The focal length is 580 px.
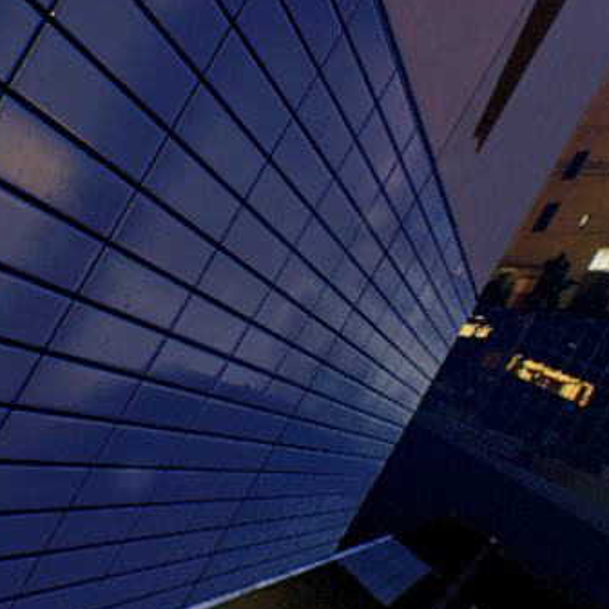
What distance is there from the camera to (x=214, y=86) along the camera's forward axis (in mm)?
2661

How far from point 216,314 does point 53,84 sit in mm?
1693

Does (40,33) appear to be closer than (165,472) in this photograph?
Yes

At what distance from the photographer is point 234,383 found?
3993 millimetres

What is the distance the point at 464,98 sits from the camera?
5185mm

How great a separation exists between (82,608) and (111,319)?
2165mm

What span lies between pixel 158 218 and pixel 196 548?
10.2 feet

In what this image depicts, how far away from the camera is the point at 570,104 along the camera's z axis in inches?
328

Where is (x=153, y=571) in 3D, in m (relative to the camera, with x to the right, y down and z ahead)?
(-1.14, 2.01, 4.21)

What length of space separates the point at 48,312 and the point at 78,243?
0.32 m

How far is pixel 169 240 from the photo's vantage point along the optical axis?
284 cm

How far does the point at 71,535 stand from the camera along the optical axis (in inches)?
126

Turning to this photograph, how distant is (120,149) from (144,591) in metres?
3.40

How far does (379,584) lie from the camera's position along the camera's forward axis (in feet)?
28.7

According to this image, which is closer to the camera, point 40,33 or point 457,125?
point 40,33

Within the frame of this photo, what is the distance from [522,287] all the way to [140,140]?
34889 mm

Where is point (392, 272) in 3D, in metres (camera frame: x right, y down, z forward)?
(0.81, -0.29, 5.55)

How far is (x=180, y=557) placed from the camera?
4.48m

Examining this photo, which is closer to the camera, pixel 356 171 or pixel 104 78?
pixel 104 78

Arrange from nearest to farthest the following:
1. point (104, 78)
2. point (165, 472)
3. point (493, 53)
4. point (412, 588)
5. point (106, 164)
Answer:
1. point (104, 78)
2. point (106, 164)
3. point (165, 472)
4. point (493, 53)
5. point (412, 588)

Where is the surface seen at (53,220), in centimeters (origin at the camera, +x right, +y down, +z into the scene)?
(-99, -33, 225)

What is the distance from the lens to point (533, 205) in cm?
3867

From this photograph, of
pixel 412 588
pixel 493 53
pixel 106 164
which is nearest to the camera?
pixel 106 164
